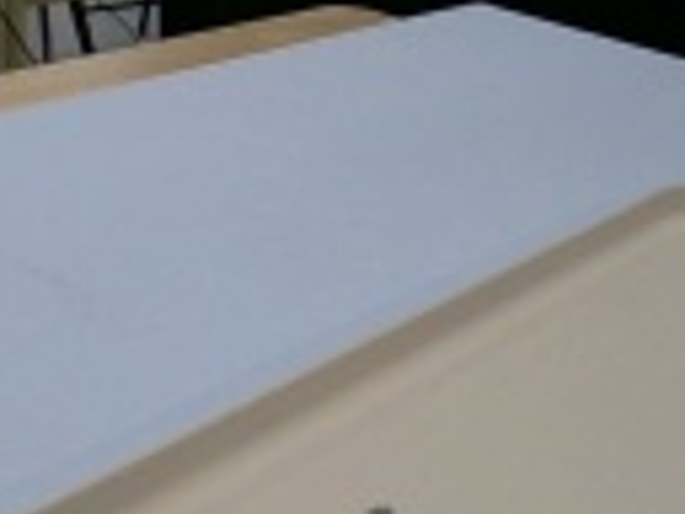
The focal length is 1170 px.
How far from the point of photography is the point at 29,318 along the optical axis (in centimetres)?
32.6

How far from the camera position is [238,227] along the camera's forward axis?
15.69 inches

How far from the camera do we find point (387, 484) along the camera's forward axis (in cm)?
27.4

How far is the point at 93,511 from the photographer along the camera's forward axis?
0.785 feet

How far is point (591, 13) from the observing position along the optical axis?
1.162 meters

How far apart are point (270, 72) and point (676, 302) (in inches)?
9.85

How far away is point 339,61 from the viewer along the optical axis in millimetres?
593

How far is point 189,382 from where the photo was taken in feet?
1.003

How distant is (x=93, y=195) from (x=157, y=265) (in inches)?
2.27

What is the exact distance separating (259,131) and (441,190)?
0.283ft

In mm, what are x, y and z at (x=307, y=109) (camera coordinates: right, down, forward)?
(-18, -65, 520)

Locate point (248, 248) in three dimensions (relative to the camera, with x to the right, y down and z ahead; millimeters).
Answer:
(-32, -2, 385)

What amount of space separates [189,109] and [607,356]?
231mm

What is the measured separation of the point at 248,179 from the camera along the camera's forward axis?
0.439 m

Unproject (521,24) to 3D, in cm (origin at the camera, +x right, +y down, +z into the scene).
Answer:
(9.9, -13.4, 69.6)

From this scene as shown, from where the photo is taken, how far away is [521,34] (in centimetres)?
67.9
